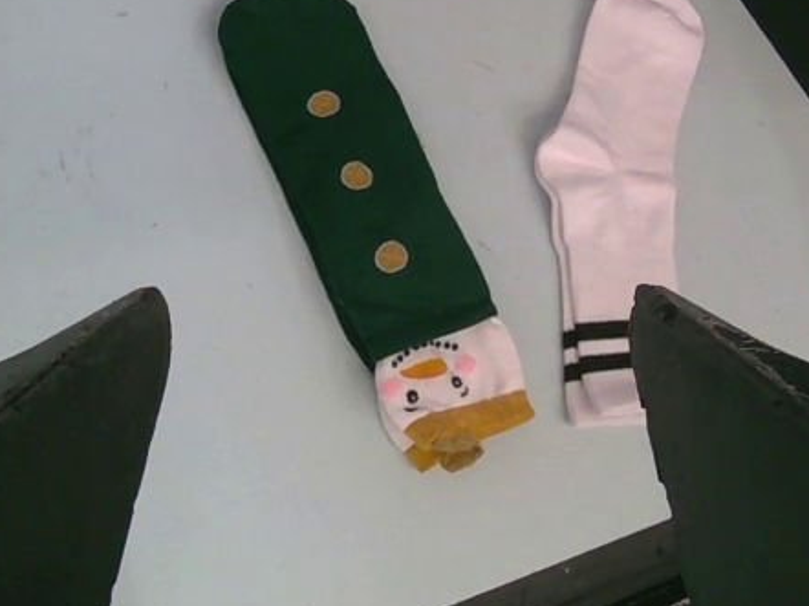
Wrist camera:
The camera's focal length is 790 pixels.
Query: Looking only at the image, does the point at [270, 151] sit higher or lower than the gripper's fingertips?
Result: higher
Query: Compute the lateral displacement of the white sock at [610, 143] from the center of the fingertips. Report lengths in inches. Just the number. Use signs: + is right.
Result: 4.9
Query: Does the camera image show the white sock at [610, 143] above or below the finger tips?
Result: above
